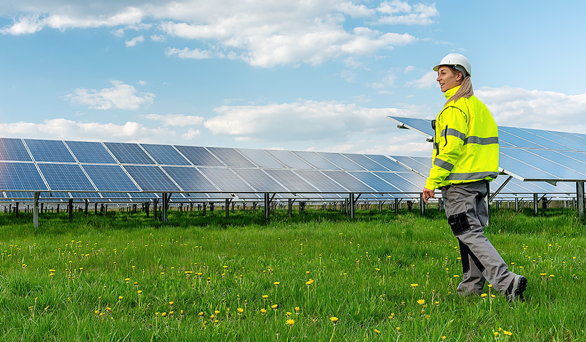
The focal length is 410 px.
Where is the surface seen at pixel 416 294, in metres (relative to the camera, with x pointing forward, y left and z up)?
(3.73, -1.11, -1.12)

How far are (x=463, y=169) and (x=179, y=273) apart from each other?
3.10 metres

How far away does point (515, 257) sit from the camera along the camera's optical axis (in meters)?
5.33

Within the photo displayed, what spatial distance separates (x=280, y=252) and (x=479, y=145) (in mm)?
3299

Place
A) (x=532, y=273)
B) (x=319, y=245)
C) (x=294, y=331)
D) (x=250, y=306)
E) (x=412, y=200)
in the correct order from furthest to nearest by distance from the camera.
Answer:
(x=412, y=200)
(x=319, y=245)
(x=532, y=273)
(x=250, y=306)
(x=294, y=331)

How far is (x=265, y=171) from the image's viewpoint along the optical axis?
14.7 m

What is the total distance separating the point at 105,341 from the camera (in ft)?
8.39

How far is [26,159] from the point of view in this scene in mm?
12328

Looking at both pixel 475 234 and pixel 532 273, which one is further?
pixel 532 273

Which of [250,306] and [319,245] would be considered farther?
[319,245]

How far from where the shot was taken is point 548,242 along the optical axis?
21.4 feet

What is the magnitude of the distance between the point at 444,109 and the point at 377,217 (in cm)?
979

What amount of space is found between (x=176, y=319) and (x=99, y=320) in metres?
0.53

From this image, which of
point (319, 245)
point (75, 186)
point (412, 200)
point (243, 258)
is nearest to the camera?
point (243, 258)

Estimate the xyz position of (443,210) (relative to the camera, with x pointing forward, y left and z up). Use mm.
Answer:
(15727, -5734, -1515)

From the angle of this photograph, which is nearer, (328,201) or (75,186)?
(75,186)

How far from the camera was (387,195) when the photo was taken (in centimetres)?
2069

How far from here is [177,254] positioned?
6.07 metres

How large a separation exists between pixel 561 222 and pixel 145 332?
357 inches

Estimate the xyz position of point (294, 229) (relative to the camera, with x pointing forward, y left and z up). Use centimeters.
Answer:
(917, -3, -130)

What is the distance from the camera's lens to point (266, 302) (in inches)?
140

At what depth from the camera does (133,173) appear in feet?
41.3

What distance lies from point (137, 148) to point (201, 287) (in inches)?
516
